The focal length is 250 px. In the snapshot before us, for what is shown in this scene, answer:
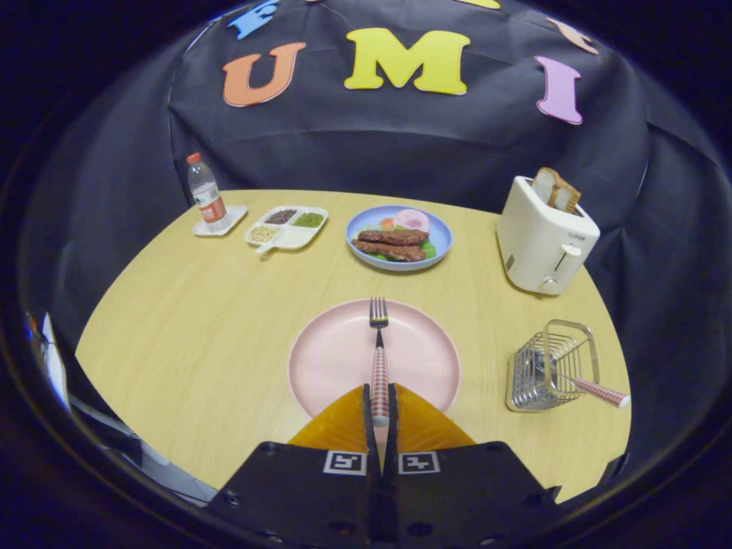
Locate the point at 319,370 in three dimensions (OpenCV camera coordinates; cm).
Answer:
(-5.9, 13.1, 27.2)

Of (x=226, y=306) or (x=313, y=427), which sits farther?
(x=226, y=306)

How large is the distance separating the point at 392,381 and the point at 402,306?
113 mm

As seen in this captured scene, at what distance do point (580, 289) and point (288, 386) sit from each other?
1.862ft

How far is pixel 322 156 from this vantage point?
675 millimetres

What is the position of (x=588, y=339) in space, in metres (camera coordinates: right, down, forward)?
(0.250, 0.085, 0.181)

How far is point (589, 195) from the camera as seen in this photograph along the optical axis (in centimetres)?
53.1

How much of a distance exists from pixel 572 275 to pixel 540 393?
265mm

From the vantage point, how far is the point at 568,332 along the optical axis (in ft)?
0.967

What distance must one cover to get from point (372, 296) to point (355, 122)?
584 mm

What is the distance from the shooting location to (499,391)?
24.5 centimetres

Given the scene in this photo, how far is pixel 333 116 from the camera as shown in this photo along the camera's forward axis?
1.877 ft

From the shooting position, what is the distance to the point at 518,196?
1.234ft

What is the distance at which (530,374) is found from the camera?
21.0 centimetres

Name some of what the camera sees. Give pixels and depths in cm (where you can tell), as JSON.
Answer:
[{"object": "wire cutlery holder", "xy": [543, 374]}, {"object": "spoon", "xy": [585, 385]}, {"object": "round pink plate", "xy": [329, 358], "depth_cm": 28.4}, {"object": "fork", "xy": [379, 343]}, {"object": "bench", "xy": [200, 335], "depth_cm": 30.6}]

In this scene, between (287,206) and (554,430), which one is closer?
(554,430)

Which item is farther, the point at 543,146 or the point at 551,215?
the point at 543,146

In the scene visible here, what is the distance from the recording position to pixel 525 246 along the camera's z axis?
333 mm
